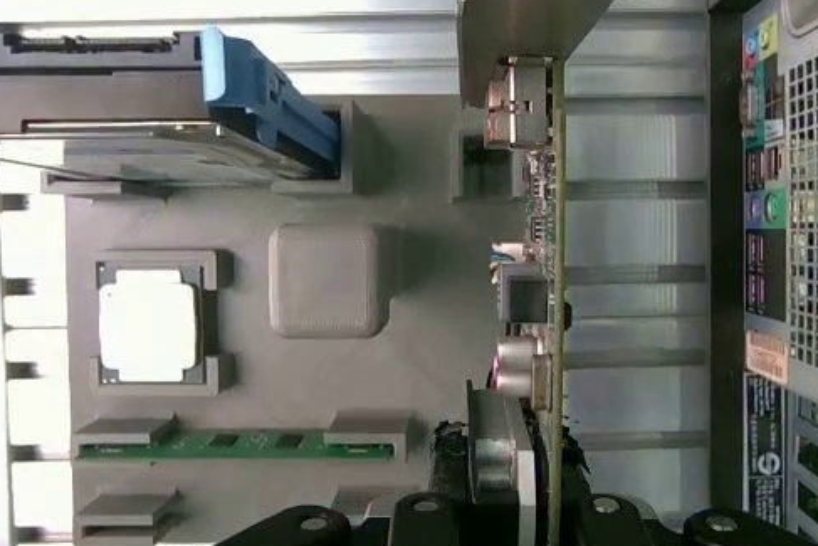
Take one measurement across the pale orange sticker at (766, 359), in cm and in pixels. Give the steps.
True span ≈ 1.8 cm
Edges: (766, 335), (766, 377)
Apparent span = 377 - 335 = 42 px
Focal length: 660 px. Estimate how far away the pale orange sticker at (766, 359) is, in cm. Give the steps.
Depth = focal length × true span / apparent span = 660 × 1.8 / 42 = 28.3 cm
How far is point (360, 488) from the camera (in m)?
0.307
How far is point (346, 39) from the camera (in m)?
0.309
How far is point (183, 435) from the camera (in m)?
0.299
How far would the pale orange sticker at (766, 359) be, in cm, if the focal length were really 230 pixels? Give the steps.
Depth = focal length × true span / apparent span = 230 × 1.8 / 42 = 9.9 cm
